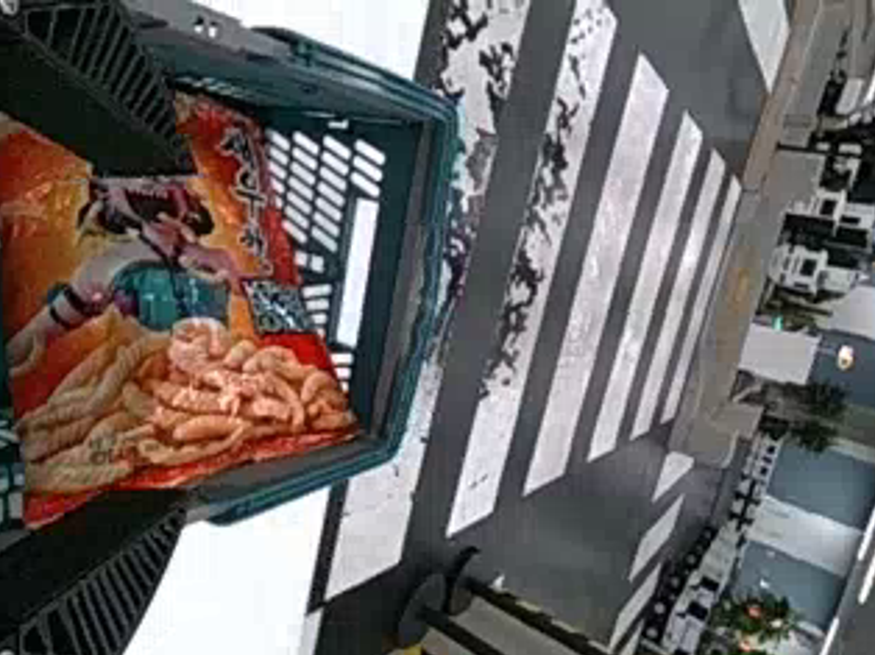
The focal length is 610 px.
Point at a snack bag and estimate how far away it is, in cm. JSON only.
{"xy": [174, 377], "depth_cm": 25.9}
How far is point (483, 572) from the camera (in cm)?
298.9
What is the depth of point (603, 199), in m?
2.915
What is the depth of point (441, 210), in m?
0.330
